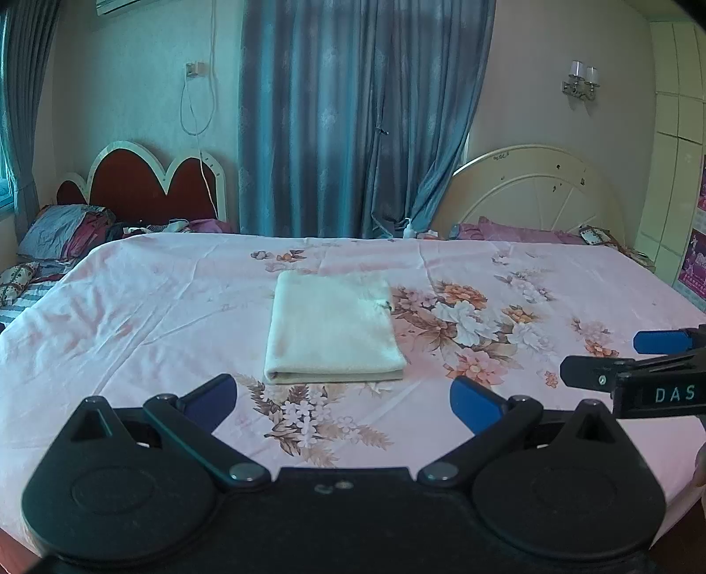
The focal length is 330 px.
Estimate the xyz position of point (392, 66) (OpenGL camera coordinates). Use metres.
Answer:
(0.265, 1.303, -1.483)

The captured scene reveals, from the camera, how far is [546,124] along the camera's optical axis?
5.450ft

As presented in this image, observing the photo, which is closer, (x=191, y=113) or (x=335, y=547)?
(x=335, y=547)

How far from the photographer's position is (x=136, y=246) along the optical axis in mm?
693

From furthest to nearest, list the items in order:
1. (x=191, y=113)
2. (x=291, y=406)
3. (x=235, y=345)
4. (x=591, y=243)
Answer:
(x=591, y=243), (x=191, y=113), (x=235, y=345), (x=291, y=406)

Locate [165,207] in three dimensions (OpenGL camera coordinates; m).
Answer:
(-1.131, 0.582, -1.783)

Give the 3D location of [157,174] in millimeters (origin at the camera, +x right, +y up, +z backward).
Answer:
(-1167, 780, -1688)

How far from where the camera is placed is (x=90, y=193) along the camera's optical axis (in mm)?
1661

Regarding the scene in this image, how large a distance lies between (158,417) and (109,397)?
0.378m

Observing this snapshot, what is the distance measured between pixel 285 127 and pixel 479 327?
1.579m

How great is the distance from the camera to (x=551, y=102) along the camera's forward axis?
1590 mm

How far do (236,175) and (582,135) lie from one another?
2.403 meters

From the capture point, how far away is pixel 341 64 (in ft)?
4.793

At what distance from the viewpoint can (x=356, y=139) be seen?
1.643m

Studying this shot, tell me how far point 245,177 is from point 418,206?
102.5 centimetres

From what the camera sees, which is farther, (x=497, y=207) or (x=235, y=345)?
(x=497, y=207)

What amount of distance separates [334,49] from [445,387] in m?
1.803

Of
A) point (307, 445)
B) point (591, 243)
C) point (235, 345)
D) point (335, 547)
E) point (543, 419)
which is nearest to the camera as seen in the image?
point (335, 547)

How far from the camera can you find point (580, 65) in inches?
51.99

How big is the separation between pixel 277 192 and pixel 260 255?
1175 mm

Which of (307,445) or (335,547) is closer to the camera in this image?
(335,547)

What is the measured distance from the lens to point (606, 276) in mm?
749

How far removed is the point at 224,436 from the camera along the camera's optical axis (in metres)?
0.320
